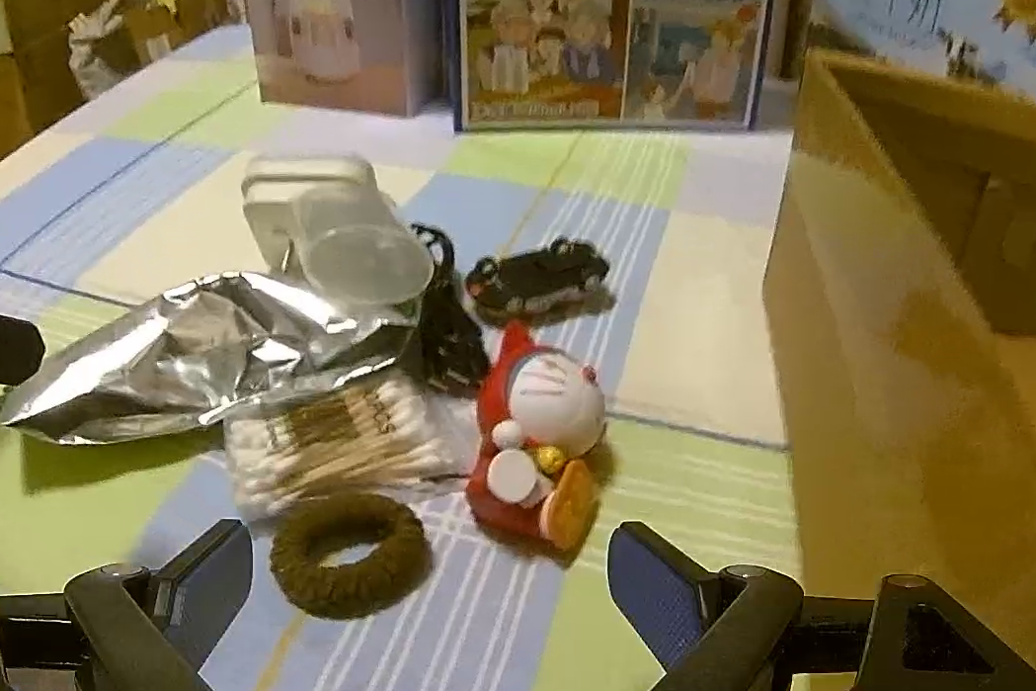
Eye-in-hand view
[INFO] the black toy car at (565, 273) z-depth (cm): 33.0
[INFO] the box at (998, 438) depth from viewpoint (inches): 4.1
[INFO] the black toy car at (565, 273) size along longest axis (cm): 6.5
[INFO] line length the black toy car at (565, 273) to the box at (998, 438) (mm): 235
